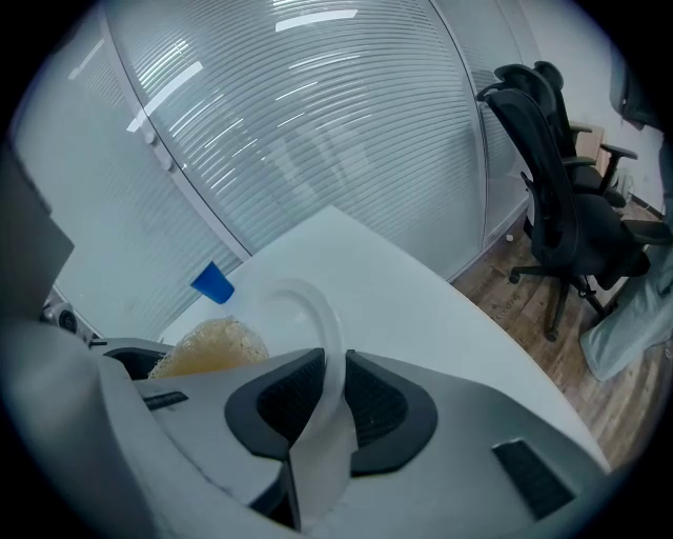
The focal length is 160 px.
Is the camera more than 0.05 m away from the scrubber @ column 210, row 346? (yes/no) yes
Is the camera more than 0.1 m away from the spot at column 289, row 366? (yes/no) no
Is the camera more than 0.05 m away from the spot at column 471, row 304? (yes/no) yes
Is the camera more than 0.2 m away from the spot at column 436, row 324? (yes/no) no
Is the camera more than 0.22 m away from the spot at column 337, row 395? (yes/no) no
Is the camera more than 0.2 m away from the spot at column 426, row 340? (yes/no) no
